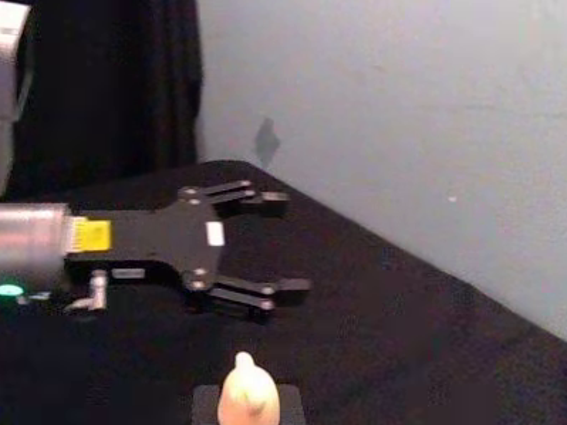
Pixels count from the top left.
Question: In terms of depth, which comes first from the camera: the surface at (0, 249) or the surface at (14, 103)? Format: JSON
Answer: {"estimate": "surface at (14, 103)"}

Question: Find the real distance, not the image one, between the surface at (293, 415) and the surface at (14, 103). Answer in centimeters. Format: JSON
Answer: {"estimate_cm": 18.8}

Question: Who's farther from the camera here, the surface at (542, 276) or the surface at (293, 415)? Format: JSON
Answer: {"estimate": "surface at (542, 276)"}

